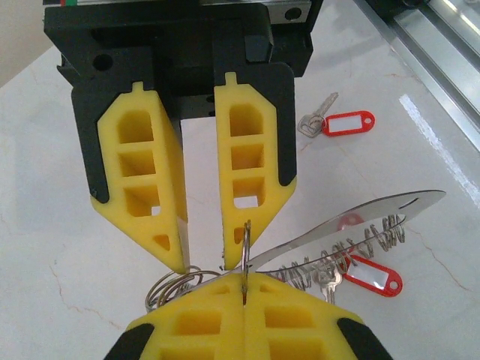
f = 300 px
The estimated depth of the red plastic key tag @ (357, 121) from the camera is 27.9 cm.
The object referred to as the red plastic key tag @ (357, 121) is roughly 4.7 cm long.
